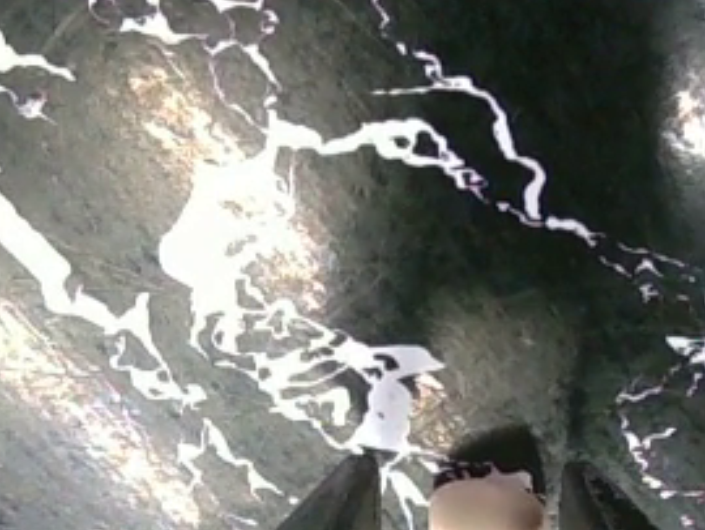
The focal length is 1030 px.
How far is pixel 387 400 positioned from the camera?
0.493ft

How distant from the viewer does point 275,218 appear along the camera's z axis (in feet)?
0.456

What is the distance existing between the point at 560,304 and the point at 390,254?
0.080 feet

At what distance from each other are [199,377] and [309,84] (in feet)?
0.157

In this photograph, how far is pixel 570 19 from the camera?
121 millimetres

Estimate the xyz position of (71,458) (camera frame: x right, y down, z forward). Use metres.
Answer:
(-0.043, 0.030, 0.163)

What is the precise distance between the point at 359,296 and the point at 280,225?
0.048 feet

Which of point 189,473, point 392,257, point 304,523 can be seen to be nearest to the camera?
point 304,523

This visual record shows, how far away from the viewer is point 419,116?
13.0 cm

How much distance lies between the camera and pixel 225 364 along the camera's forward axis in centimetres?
15.1

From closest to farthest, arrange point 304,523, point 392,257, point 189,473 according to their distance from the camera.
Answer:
point 304,523 < point 392,257 < point 189,473

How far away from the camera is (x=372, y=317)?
14.4 cm

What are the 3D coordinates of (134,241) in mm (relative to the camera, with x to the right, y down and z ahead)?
(-29, -3, 144)

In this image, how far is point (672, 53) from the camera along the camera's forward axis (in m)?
0.122

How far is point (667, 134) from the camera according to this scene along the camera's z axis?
0.414 feet

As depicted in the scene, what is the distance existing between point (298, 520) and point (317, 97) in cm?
5.2

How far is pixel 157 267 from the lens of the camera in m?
0.145

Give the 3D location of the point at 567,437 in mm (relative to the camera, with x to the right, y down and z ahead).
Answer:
(32, 26, 149)

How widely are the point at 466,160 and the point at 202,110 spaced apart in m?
0.034

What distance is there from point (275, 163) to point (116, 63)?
0.022 m

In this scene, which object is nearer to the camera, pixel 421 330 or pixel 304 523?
pixel 304 523

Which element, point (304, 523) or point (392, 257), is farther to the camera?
point (392, 257)

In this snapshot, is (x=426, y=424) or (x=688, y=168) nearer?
(x=688, y=168)
